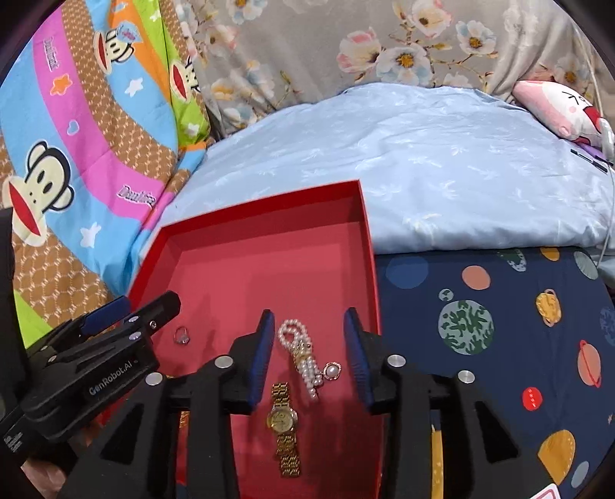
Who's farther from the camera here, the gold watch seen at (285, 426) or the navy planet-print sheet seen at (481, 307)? the navy planet-print sheet
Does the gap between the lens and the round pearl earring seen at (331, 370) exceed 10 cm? yes
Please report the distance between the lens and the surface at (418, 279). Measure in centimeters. 20.4 cm
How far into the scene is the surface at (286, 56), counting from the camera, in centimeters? 66.0 cm
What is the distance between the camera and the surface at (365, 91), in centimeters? 70.6 cm
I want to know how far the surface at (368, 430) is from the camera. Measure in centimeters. 12.1 cm
